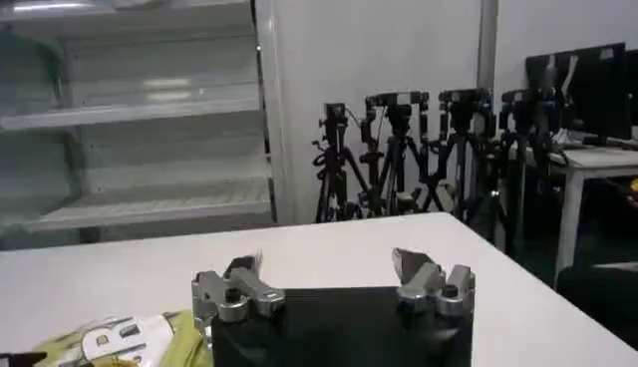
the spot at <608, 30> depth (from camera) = 1.72 m
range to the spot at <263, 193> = 1.32 m
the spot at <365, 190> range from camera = 1.36 m
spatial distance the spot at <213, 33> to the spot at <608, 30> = 2.01 m
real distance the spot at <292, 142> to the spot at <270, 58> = 0.71 m
